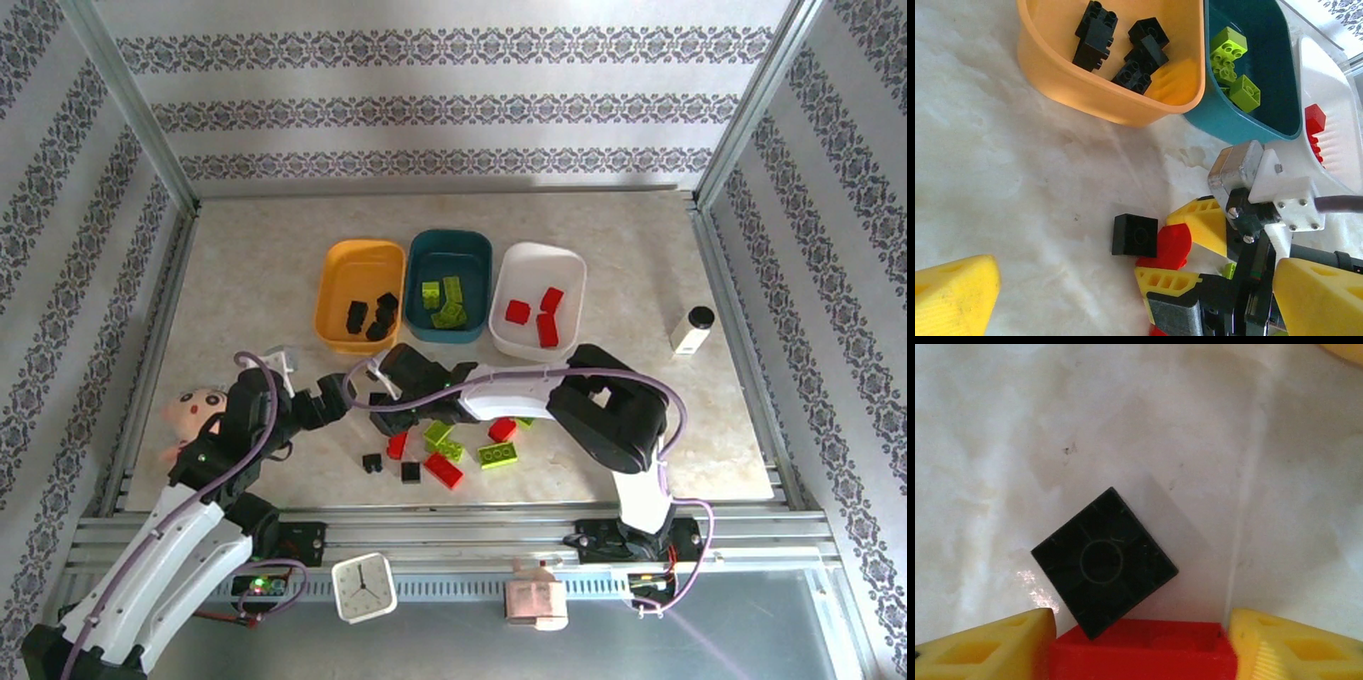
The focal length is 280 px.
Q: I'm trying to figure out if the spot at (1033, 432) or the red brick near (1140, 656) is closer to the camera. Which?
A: red brick near (1140, 656)
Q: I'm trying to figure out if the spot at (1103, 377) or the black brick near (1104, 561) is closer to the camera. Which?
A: black brick near (1104, 561)
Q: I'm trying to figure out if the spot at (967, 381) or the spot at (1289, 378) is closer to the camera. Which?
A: spot at (1289, 378)
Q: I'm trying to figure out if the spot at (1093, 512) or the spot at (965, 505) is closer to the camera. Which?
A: spot at (1093, 512)
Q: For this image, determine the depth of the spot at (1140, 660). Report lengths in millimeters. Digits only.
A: 67
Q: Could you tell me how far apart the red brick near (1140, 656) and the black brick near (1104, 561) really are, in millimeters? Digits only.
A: 27
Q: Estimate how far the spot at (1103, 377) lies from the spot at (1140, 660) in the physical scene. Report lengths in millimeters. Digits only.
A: 104
